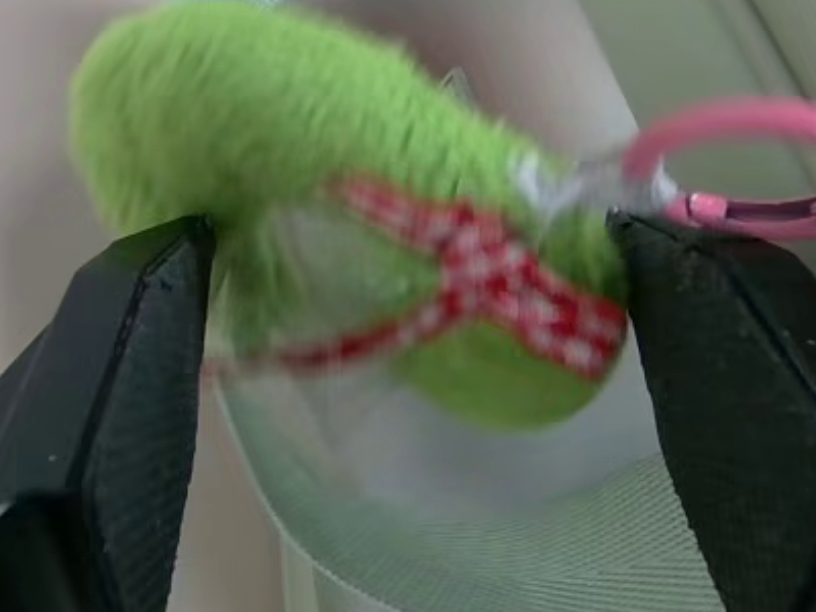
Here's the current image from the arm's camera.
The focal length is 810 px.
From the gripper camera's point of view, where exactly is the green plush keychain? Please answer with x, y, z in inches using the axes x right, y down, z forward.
[-0.4, -0.3, 3.6]
